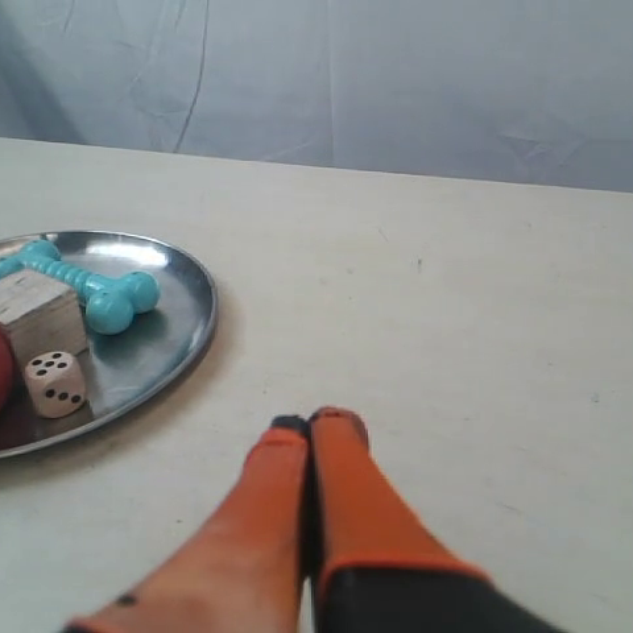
**how far is the die @ (54, 383) in front of gripper along the direction its pointing
(A) 7.6 cm (B) 13.4 cm (C) 40.8 cm (D) 23.3 cm**
D

**How far must I translate sideways so my jaws align with the die @ (54, 383)?
(A) left: 14.5 cm (B) right: 14.5 cm**
A

